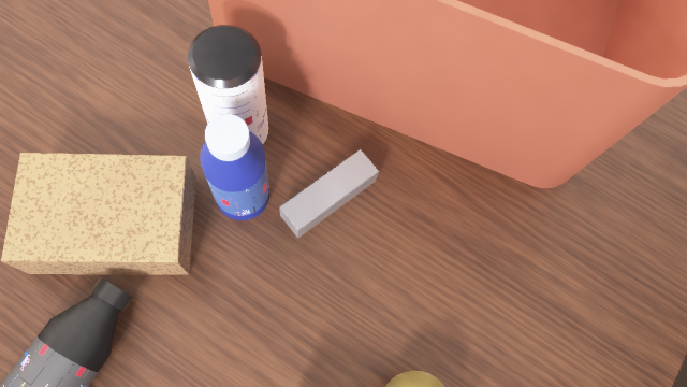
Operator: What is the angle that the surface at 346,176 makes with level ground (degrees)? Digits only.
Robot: 0
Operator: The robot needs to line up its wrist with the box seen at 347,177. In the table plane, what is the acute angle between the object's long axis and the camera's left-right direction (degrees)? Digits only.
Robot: 39
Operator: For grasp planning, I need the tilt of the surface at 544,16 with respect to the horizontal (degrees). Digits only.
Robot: 0
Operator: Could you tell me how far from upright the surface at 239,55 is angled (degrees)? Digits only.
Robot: 90
